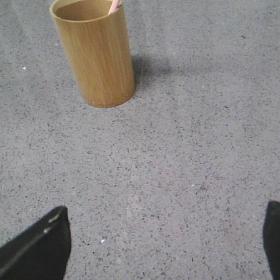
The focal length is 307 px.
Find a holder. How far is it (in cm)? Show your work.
Location: (94, 54)
Edges: (67, 56), (129, 45)
Size in pixels = sqrt((129 - 67)^2 + (56 - 45)^2) = 63 px
Actual size: about 7.7 cm
Distance from the camera = focal length * actual size / size in pixels = 307 * 7.7 / 63 = 37.5 cm
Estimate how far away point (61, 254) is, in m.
0.103
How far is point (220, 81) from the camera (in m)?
0.460
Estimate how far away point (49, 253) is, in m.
0.094
